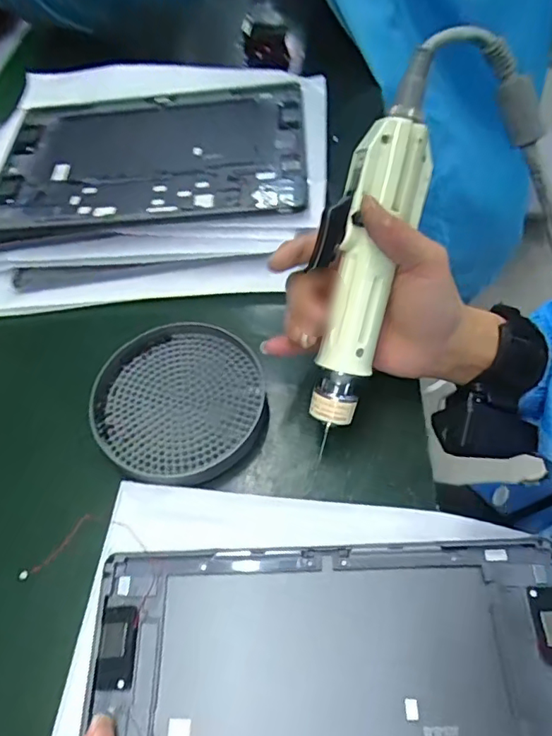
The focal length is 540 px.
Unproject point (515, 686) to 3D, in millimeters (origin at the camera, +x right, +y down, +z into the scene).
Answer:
(120, 160, 274)

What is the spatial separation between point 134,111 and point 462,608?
1.569ft

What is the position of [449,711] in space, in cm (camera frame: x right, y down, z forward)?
(8.6, 17.1, 27.1)

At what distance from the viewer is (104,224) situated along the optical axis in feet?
1.373

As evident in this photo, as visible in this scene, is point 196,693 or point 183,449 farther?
point 183,449

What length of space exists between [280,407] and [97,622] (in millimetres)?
167

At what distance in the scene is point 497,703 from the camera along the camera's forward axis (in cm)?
27.1

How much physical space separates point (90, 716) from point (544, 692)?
22.8 cm

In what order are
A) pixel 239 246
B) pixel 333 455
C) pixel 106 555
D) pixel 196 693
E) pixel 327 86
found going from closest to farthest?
pixel 196 693, pixel 106 555, pixel 333 455, pixel 239 246, pixel 327 86

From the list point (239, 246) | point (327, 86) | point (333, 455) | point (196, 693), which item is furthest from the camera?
point (327, 86)

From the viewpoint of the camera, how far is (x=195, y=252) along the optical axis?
1.360 feet

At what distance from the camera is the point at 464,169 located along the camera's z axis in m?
0.661

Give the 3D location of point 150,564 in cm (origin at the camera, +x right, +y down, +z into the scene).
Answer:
(-7.2, 11.3, 31.4)

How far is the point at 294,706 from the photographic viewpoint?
278 millimetres

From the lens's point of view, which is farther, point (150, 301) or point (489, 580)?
point (150, 301)

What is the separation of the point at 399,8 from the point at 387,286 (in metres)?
0.426

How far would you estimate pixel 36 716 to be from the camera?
0.932ft

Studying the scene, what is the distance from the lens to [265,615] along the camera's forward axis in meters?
0.300

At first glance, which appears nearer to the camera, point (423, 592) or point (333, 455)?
point (423, 592)

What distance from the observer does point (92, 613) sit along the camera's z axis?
0.989 feet

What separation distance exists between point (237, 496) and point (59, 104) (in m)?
0.405

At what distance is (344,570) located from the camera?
30.7 cm

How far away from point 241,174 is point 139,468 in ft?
0.782
